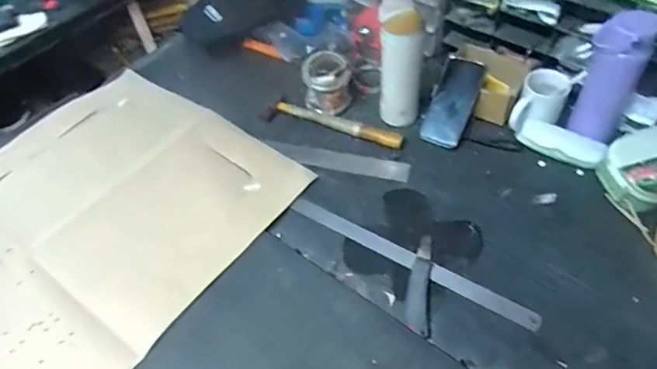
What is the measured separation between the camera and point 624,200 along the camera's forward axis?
0.770 m

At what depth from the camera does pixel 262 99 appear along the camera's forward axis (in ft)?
3.496

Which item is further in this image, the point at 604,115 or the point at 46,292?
the point at 604,115

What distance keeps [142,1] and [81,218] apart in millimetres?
1502

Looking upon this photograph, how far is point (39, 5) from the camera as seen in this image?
6.323 ft

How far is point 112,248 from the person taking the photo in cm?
78.0

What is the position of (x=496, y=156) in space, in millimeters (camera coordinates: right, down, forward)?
(320, -53, 904)

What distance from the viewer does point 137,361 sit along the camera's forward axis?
708mm

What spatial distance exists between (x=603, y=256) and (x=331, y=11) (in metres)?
0.771

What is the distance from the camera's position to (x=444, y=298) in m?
0.731

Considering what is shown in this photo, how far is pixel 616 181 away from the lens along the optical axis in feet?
2.509

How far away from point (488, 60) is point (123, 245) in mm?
779

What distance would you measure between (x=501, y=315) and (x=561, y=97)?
445mm

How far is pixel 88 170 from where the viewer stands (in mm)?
957

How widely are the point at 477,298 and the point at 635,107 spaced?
475mm

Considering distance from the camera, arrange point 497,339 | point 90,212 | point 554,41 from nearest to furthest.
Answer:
1. point 497,339
2. point 90,212
3. point 554,41

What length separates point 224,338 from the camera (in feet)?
2.266

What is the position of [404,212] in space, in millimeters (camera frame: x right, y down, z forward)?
(136, 50, 842)

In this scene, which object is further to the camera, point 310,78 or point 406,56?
point 310,78

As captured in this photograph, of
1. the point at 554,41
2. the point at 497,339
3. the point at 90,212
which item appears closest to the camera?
the point at 497,339

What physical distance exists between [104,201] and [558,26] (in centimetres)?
89.8

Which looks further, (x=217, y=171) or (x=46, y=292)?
(x=217, y=171)

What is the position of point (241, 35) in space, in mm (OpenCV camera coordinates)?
(-209, -358, 1135)
